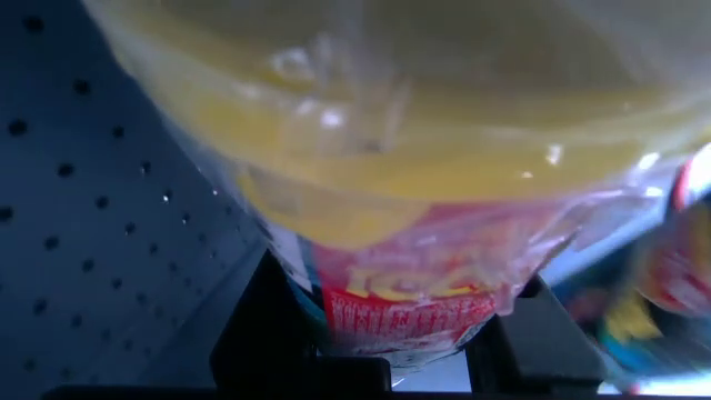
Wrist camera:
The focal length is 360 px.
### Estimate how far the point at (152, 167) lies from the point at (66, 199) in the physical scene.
That's roughly 3.9 centimetres.

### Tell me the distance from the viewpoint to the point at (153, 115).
Its depth is about 16.2 centimetres.

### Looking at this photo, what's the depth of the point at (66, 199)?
Roughly 14.6 centimetres from the viewpoint.

